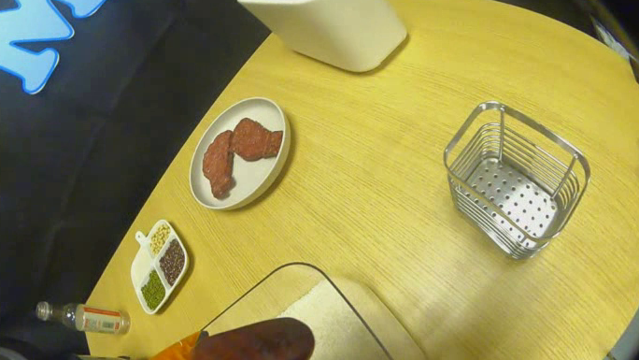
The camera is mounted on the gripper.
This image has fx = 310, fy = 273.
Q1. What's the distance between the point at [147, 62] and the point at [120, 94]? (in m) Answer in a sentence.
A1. In the real scene, the point at [147, 62] and the point at [120, 94] are separated by 0.112 m, point to point.

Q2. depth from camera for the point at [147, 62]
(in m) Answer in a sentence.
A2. From where the picture was taken, the point at [147, 62] is about 0.574 m away.

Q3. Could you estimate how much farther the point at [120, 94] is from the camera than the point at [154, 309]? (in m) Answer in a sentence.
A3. The difference in camera distance, the point at [120, 94] minus the point at [154, 309], is 0.136 m.

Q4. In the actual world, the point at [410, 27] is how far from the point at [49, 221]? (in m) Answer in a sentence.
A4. Taking depth into account, the point at [410, 27] and the point at [49, 221] are 0.897 m apart.

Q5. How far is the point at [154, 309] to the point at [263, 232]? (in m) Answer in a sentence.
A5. The point at [154, 309] and the point at [263, 232] sit about 0.272 m from each other.

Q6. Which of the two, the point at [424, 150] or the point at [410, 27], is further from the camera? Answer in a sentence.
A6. From the camera's viewpoint, the farther of the point at [424, 150] and the point at [410, 27] is the point at [410, 27].

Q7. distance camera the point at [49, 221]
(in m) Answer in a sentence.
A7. The distance between the lens and the point at [49, 221] is 0.491 m.

